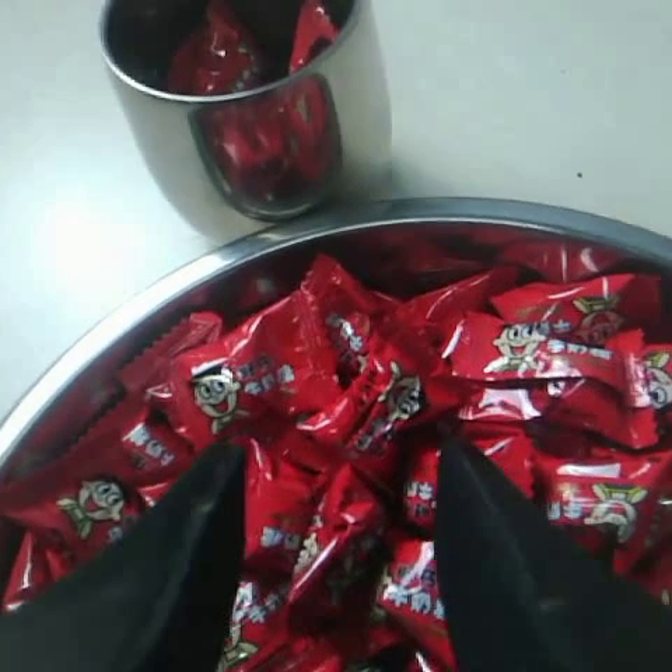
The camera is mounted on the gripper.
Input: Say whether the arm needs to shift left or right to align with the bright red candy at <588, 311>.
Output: right
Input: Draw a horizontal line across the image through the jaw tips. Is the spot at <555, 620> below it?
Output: yes
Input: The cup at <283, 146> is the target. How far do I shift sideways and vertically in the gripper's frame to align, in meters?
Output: left 0.014 meters / up 0.049 meters
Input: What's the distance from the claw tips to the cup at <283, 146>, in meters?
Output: approximately 0.089 meters
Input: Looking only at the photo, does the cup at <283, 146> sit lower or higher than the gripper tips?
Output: higher
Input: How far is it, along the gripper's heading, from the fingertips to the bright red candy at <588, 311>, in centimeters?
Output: approximately 5.5 centimeters
